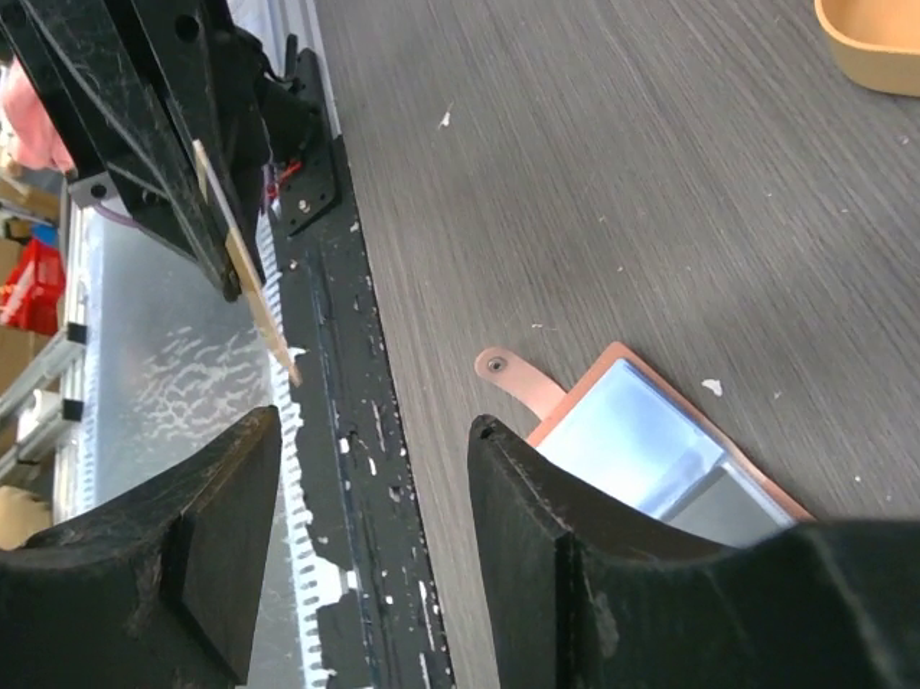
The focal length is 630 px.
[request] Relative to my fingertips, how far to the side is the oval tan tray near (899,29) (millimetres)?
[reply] 232 millimeters right
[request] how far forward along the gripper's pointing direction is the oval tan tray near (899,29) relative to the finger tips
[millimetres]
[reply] 202 millimeters
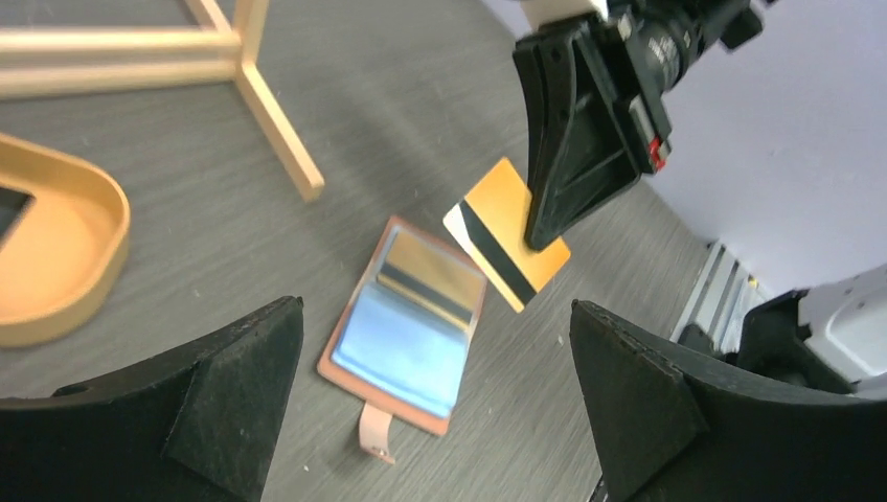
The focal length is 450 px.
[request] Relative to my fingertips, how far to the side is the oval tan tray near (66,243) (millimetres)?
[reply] 222 millimeters left
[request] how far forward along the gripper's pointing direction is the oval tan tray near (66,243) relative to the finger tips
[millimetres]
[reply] 94 millimeters
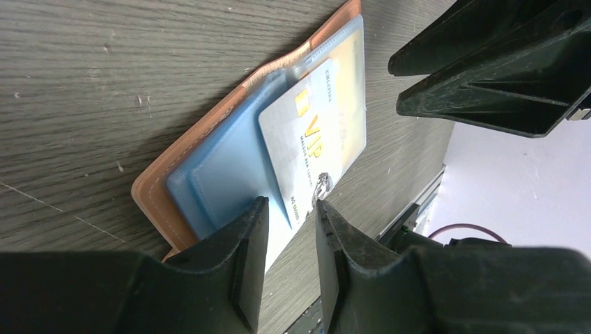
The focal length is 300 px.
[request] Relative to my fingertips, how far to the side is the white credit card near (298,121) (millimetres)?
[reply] 4 millimeters right
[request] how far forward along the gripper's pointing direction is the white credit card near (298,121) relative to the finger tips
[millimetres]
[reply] 28 millimeters
